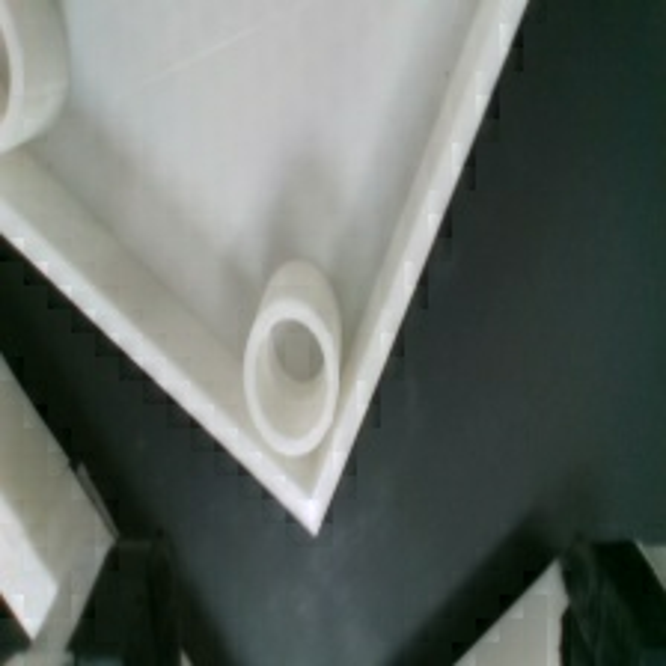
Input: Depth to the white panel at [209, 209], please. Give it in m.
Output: 0.173 m
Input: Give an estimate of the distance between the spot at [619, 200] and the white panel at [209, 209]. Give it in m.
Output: 0.149 m
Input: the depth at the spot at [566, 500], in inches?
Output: 7.6 in
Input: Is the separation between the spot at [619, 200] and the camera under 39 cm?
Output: Yes
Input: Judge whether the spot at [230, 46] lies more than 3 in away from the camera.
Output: Yes
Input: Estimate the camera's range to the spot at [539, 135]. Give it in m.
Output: 0.167 m
